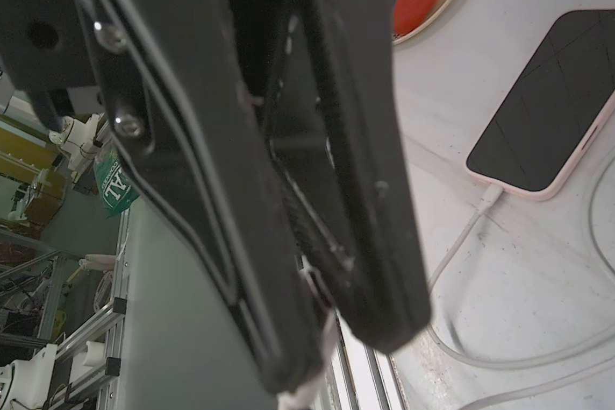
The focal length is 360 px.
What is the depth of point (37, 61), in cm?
8.3
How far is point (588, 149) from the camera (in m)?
0.269
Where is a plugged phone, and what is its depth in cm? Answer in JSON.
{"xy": [565, 101], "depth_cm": 28.4}
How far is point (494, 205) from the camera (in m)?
0.303
